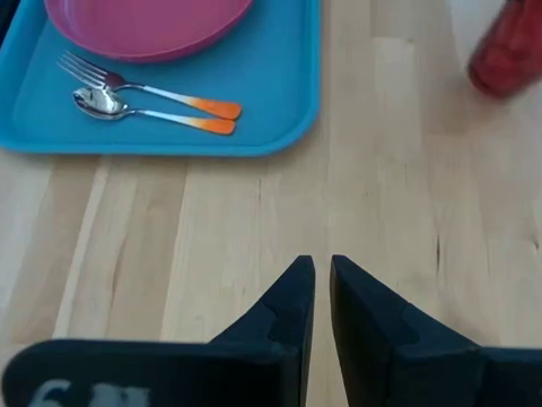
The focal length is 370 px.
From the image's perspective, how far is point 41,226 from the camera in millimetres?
354

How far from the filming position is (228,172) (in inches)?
14.42

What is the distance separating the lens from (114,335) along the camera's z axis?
0.31 meters

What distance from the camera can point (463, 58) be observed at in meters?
0.40

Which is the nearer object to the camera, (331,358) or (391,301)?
(391,301)

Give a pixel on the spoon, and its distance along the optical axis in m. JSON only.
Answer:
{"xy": [147, 113], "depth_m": 0.392}

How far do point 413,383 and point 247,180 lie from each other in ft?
1.04

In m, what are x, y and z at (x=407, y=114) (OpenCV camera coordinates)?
(0.144, -0.094, 0.381)

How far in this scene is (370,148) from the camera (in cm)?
36.8

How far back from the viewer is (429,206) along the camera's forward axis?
341mm

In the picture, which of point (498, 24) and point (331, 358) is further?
point (498, 24)

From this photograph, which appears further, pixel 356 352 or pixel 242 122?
pixel 242 122

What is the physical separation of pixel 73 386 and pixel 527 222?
39.2cm

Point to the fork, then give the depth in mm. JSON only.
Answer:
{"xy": [136, 86], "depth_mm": 407}

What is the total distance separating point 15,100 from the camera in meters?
0.41

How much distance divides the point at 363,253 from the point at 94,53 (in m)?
0.38

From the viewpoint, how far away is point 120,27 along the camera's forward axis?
0.44m

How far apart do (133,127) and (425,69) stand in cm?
32.4

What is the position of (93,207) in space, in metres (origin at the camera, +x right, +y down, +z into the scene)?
(-0.172, 0.004, 0.360)
